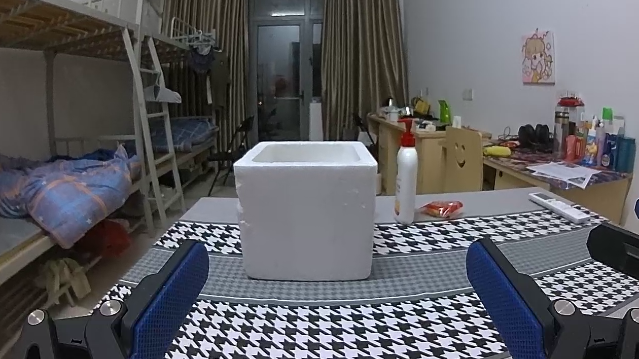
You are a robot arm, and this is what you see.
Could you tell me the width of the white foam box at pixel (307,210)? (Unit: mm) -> 168 mm.
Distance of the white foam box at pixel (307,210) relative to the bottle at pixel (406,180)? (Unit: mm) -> 254 mm.
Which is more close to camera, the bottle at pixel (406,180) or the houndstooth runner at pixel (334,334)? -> The houndstooth runner.
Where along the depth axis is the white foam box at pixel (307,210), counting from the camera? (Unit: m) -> 0.369 m.
